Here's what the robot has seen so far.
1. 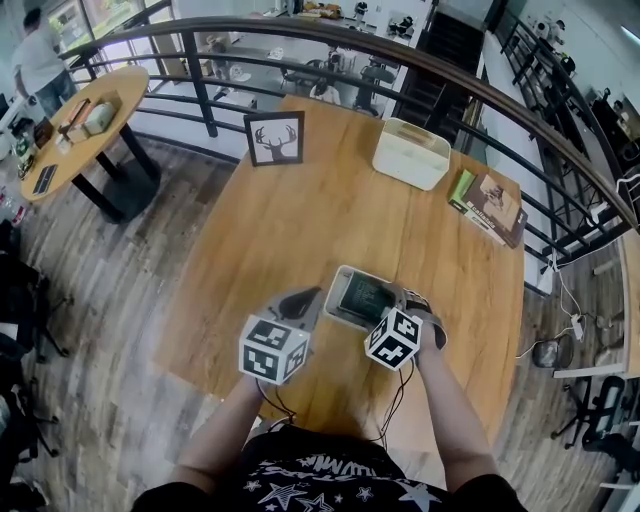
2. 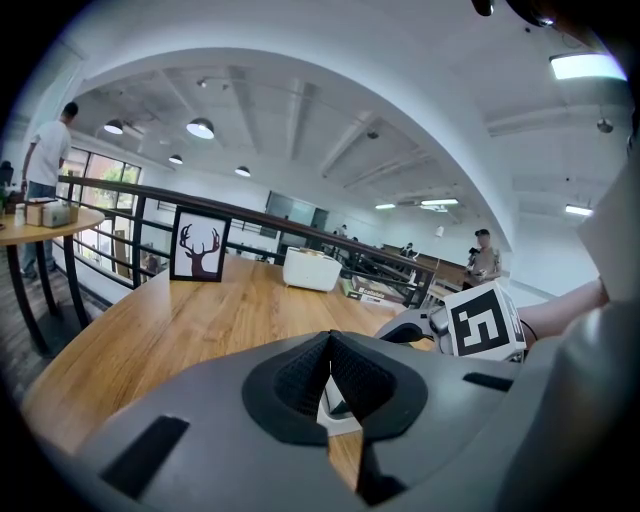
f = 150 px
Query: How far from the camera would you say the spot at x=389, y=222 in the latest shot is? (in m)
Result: 6.091
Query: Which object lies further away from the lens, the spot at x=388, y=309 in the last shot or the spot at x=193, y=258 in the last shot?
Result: spot at x=388, y=309 in the last shot
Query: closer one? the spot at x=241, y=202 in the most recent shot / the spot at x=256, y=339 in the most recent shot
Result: spot at x=256, y=339 in the most recent shot
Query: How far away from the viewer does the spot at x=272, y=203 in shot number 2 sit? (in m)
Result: 5.488
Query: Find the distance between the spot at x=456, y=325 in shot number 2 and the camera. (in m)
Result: 0.119
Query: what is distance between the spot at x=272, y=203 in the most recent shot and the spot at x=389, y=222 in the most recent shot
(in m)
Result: 4.844
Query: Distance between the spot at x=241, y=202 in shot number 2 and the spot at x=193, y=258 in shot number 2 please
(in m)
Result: 5.878
